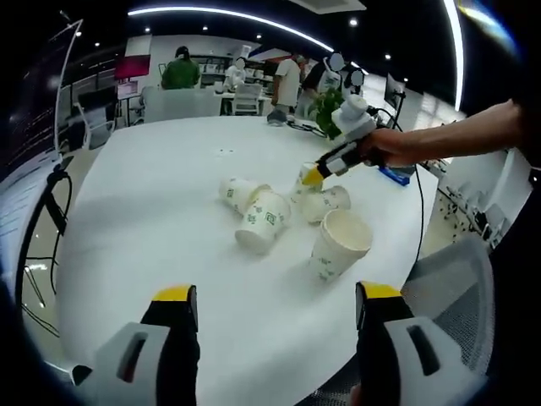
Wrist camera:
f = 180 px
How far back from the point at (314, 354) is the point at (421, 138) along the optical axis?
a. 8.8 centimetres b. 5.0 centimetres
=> b
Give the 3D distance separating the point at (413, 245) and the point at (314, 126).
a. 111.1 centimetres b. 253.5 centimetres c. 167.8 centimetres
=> a
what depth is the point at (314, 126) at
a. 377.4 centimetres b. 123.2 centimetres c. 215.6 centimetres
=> b
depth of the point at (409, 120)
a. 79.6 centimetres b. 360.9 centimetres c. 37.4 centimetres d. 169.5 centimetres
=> b
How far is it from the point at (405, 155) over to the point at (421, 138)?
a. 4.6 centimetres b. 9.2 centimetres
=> a
